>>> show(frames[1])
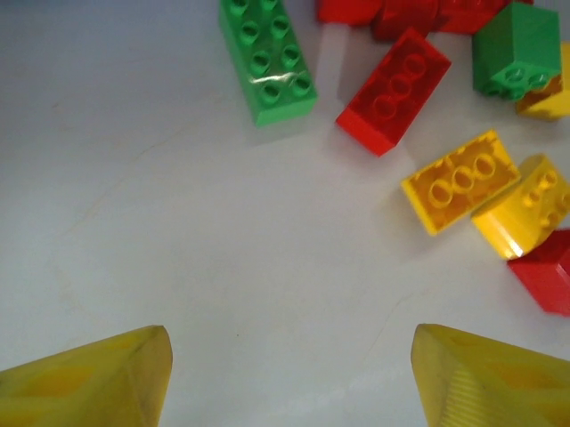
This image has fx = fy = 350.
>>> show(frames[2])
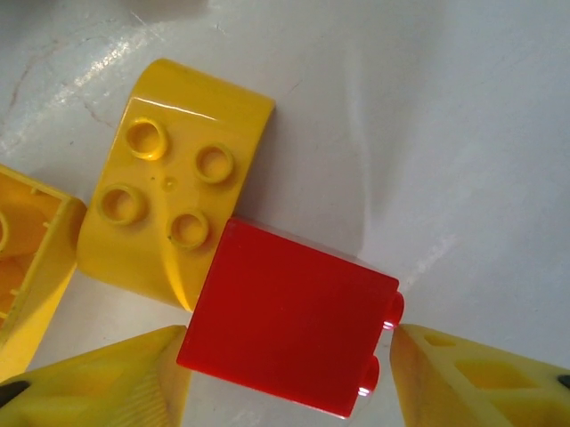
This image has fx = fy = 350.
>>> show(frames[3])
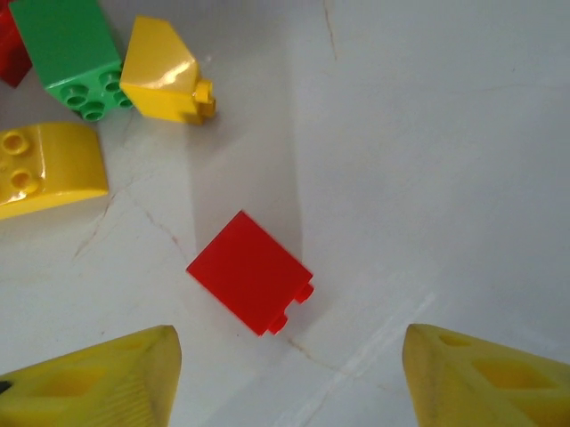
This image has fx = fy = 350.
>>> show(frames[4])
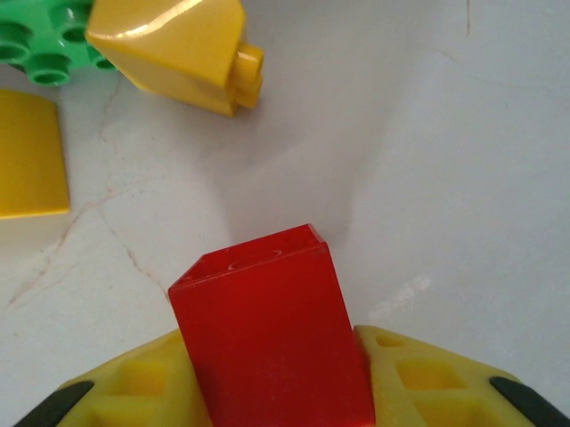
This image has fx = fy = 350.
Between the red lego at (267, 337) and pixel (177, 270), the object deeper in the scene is pixel (177, 270).
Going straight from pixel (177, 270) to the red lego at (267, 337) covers 45 mm.
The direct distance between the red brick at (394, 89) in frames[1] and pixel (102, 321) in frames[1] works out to 182 mm.
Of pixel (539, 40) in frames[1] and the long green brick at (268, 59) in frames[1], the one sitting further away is pixel (539, 40) in frames[1].
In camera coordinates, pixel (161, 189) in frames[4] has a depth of 101 mm.
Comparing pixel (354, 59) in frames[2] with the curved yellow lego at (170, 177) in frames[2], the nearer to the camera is the curved yellow lego at (170, 177) in frames[2].
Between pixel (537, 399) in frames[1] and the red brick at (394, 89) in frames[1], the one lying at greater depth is the red brick at (394, 89) in frames[1].
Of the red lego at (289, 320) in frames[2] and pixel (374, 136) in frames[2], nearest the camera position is the red lego at (289, 320) in frames[2].
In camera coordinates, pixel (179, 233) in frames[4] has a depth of 102 mm.
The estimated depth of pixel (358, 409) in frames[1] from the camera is 175 mm.
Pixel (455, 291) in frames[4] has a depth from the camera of 110 mm.
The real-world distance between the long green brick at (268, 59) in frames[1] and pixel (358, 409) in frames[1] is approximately 179 mm.
